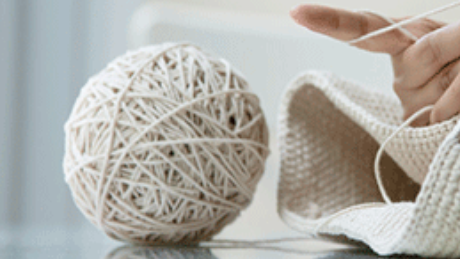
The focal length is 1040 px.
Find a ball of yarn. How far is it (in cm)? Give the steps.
Position in the image: (164, 146)
Edges: (86, 215), (242, 78)
Size in pixels = √((242 − 86)² + (215 − 78)²) = 208 px
Physical size ≈ 10.3 cm
Distance = focal length × physical size ÷ size in pixels = 1040 × 10.3 ÷ 208 = 51.5 cm
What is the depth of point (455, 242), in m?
0.429
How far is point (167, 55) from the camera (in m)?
0.543
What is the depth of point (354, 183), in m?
0.596
